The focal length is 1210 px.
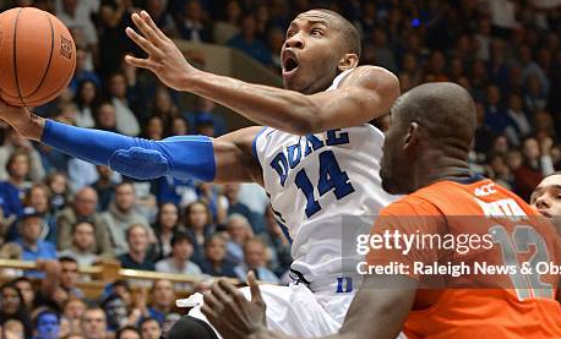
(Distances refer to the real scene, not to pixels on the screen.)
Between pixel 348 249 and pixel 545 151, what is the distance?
8050 mm

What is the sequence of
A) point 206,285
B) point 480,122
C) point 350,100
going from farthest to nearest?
point 480,122 > point 206,285 > point 350,100

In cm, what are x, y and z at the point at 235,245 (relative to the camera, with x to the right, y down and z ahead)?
(-35, 59, 940)

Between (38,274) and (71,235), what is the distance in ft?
2.02

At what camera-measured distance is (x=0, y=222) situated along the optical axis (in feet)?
27.3

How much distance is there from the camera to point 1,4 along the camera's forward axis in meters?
10.5

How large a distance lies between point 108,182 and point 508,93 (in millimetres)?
5797

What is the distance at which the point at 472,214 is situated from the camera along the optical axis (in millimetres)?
3057

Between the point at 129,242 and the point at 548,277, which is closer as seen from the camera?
the point at 548,277

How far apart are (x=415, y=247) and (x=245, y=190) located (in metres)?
7.20

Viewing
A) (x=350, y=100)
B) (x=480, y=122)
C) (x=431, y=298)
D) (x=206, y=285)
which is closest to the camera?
(x=431, y=298)

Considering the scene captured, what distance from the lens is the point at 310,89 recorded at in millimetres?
4713

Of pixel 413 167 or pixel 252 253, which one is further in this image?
pixel 252 253

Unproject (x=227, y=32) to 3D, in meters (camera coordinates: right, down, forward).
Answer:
(-0.54, -1.39, 12.26)

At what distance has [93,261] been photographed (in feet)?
28.1

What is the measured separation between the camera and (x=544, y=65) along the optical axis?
13.9 metres

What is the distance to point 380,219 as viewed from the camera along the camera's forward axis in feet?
9.98

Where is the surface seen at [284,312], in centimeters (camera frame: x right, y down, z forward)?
(1, 49, 408)

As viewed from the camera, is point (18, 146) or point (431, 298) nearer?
point (431, 298)

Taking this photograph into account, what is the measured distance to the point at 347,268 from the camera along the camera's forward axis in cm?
428

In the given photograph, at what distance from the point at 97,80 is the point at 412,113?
23.2ft

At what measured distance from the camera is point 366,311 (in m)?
2.87

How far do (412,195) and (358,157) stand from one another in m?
1.37
